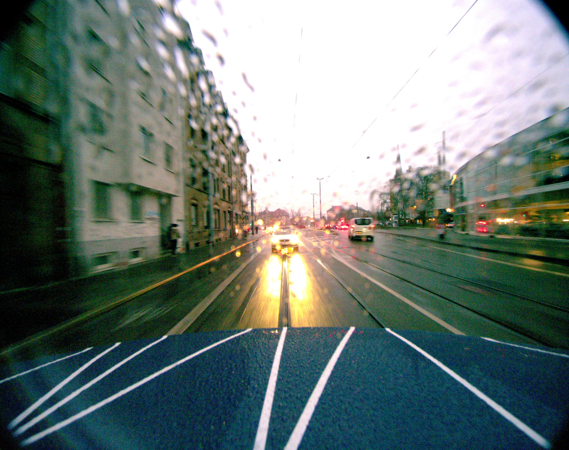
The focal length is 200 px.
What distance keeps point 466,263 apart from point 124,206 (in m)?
13.5

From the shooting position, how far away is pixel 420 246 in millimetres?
12361

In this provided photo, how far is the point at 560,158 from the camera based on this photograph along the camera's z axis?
1526cm

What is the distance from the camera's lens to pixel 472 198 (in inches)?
745

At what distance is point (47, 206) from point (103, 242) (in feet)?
6.82

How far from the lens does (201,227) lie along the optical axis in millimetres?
16205

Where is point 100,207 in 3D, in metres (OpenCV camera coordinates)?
(-7.02, -0.75, 7.57)

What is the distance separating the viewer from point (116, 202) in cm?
813

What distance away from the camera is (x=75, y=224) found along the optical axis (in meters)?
6.35

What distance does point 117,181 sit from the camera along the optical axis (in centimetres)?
796

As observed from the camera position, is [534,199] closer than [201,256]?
No

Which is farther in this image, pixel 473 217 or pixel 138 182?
pixel 473 217

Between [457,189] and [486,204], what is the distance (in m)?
4.95

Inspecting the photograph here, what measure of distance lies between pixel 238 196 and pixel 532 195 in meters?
28.0

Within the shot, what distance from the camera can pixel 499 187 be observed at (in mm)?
15660

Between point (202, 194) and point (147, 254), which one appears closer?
point (147, 254)

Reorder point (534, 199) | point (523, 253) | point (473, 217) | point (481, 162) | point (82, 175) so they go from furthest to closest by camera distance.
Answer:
point (473, 217), point (481, 162), point (534, 199), point (523, 253), point (82, 175)

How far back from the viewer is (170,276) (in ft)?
23.4

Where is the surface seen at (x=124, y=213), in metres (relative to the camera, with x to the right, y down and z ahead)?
(-6.84, -0.60, 8.47)

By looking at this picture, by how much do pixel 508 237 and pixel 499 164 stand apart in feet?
19.5

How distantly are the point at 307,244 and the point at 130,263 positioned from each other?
11544 millimetres

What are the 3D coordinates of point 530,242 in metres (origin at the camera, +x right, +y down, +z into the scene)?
(14.05, 0.85, 11.46)

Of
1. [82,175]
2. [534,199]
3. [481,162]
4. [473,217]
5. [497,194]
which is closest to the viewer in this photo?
[82,175]
